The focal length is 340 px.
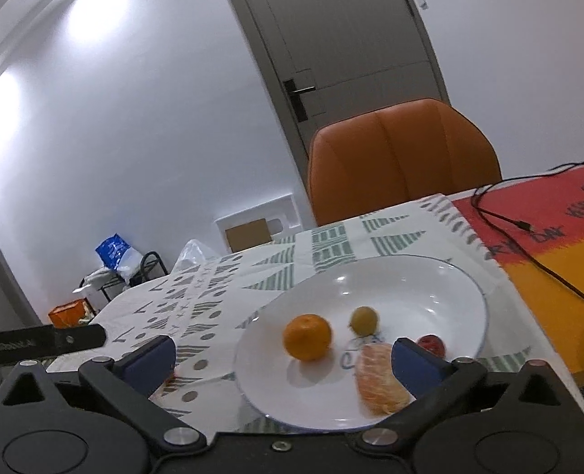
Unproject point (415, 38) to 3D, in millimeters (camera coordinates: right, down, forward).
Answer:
(630, -1023, 1430)

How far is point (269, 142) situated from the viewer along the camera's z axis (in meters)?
1.718

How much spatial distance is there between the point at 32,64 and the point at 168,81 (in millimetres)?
1155

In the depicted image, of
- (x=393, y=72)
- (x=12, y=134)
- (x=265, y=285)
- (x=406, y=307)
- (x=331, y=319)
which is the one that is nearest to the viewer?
(x=406, y=307)

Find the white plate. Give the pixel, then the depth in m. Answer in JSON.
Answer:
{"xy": [444, 285], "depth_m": 0.267}

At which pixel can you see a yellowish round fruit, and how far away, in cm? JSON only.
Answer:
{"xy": [364, 319], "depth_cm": 28.1}

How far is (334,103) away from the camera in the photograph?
1.611 m

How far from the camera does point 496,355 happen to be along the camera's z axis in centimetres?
20.4

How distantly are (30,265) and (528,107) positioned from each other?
327.1 centimetres

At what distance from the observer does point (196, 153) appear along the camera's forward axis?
176.9 cm

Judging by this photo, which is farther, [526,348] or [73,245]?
[73,245]

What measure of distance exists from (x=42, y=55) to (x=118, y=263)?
1569 millimetres

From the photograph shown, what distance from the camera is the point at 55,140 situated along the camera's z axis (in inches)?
70.10

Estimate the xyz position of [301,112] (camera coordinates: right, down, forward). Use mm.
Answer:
(53, -633, 1644)

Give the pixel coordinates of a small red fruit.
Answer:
(431, 344)

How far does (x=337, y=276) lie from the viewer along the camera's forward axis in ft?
1.114

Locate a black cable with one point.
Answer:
(512, 222)

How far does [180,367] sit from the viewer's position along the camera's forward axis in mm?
338

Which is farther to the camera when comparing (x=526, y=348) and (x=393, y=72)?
(x=393, y=72)

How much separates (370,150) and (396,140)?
7.5 cm

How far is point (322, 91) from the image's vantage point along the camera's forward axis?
1594 mm
